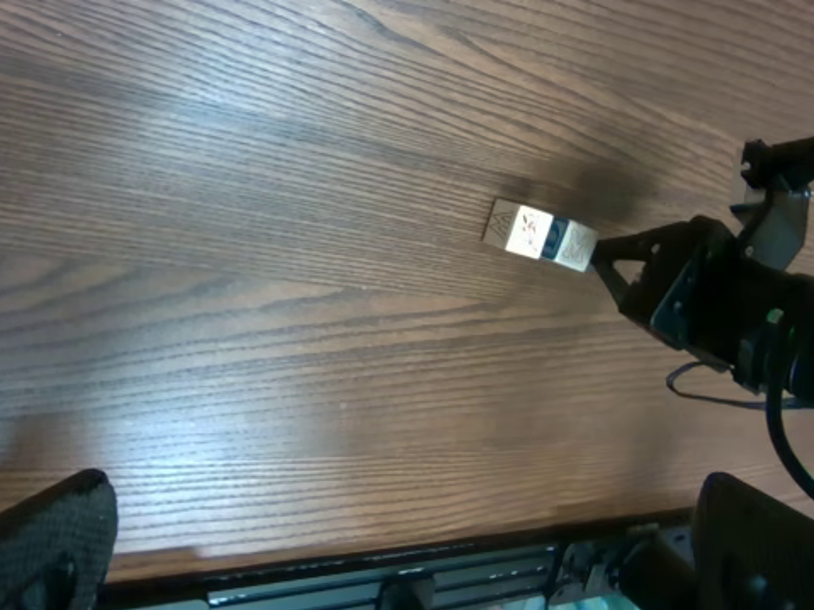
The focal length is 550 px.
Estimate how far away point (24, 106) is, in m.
0.253
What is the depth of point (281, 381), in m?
0.349
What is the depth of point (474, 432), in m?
0.432
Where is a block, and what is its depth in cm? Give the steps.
Location: (517, 231)
Edges: (490, 219), (545, 238)
Size in pixels = √((545 - 490)² + (238 - 219)²) = 58 px
True size ≈ 3.8 cm
Distance from the camera = focal length × true size / size in pixels = 550 × 3.8 / 58 = 36.0 cm
